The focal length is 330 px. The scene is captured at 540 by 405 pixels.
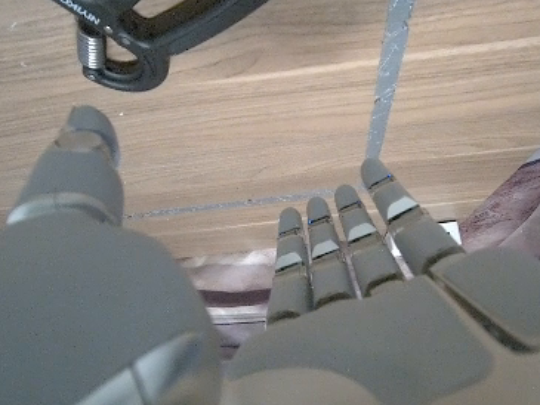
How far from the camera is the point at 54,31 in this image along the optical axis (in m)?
0.250

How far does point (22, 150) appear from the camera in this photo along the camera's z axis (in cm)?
38.2

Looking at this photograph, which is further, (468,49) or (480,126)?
(480,126)

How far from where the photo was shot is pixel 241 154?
1.290ft

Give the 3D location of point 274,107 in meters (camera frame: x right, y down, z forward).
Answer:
(0.006, -0.082, 0.319)

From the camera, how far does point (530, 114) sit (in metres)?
0.329

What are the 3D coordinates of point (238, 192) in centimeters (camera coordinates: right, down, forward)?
(-4.2, -1.2, 49.0)

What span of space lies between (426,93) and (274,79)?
144 mm

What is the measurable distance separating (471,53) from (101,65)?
0.279 metres

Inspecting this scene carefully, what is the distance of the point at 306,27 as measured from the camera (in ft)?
0.794

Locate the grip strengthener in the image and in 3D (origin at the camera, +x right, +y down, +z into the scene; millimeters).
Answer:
(207, 9), at (-36, -106, 212)

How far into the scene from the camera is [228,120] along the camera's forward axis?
0.337 metres

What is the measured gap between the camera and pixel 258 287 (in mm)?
750

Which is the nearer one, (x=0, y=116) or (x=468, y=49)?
(x=468, y=49)

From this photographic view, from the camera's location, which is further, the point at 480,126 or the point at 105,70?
the point at 480,126

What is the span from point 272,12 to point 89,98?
0.178 meters

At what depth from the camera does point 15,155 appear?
0.390 meters

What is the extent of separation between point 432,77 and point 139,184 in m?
0.365
